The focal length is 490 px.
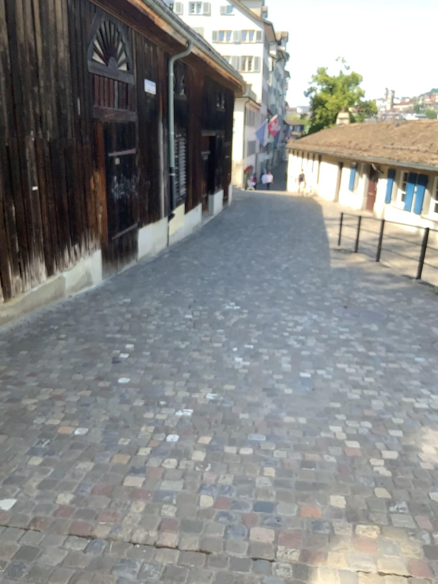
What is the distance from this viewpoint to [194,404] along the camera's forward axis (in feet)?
11.8

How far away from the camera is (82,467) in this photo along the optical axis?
2719 millimetres

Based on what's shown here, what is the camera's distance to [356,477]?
268 cm

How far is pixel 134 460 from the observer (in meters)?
2.80

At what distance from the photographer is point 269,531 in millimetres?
2219

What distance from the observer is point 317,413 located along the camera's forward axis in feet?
11.4

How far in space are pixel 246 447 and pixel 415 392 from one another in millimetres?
1707

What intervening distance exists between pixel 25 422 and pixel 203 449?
1.22 m

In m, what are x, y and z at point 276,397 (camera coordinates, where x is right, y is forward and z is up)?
(0.43, 3.75, -0.81)

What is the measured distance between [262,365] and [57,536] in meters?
2.56

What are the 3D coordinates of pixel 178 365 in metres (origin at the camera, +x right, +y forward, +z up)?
(-0.37, 4.39, -0.67)

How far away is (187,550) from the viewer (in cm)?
210

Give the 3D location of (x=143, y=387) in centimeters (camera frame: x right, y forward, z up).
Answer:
(-60, 386, -77)

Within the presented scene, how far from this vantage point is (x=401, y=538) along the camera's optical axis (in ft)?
7.21

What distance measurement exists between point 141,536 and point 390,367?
302 cm

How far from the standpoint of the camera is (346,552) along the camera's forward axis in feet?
6.90
